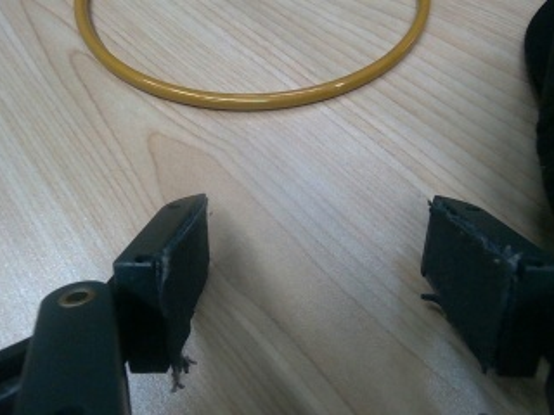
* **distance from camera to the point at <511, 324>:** 67mm
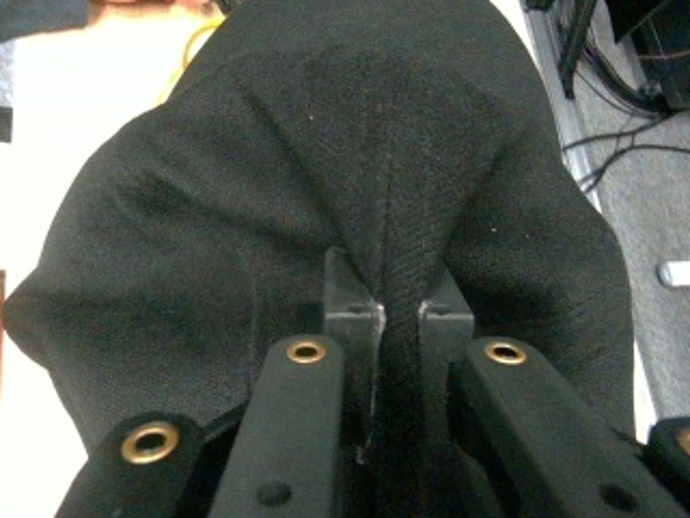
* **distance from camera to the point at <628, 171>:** 1466mm
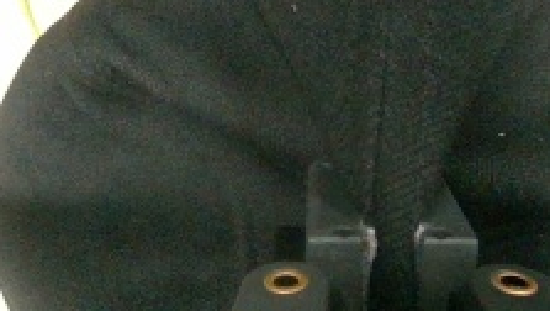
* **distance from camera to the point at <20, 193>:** 151mm
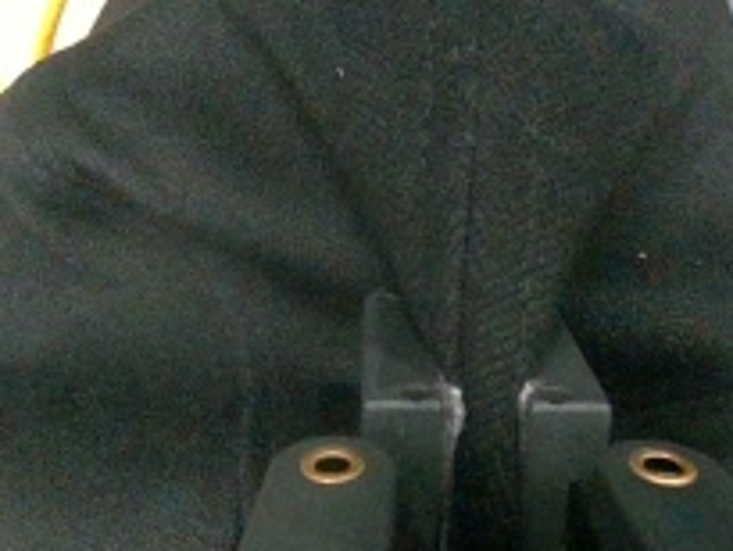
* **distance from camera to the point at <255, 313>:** 149mm
